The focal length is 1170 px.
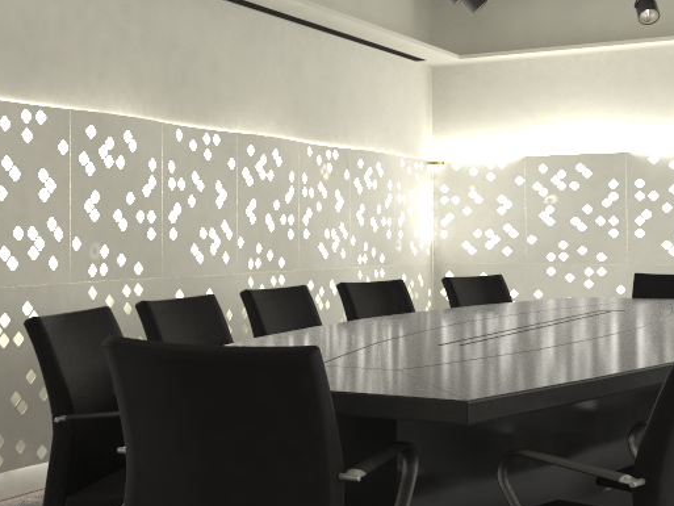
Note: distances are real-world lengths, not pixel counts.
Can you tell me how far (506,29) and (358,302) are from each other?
11.5 ft

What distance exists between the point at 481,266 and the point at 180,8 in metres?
3.00

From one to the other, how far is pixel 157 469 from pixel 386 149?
5118 millimetres

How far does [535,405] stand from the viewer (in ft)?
6.91

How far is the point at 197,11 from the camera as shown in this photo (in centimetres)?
516

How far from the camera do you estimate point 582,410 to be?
115 inches

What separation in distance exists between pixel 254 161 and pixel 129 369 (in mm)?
3548

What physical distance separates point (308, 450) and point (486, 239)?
5.54 m

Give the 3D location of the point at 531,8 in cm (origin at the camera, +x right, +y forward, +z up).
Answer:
(119, 732, 151)

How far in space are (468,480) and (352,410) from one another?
22.3 inches

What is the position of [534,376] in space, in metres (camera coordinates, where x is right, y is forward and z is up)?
(0.38, 2.29, -0.24)

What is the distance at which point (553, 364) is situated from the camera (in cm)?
250

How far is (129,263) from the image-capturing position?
4.64 metres

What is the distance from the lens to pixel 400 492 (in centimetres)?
209

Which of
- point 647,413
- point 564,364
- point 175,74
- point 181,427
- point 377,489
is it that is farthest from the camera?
point 175,74

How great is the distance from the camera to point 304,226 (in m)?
5.93

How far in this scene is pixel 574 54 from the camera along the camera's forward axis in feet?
23.6

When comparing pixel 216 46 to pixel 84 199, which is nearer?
pixel 84 199

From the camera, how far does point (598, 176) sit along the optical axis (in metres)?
7.00

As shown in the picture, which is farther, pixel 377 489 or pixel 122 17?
pixel 122 17

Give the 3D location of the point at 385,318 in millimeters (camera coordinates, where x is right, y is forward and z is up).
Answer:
(157, 3870, -216)

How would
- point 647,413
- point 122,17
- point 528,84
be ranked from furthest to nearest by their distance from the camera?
point 528,84
point 122,17
point 647,413

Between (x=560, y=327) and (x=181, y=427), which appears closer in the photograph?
(x=181, y=427)
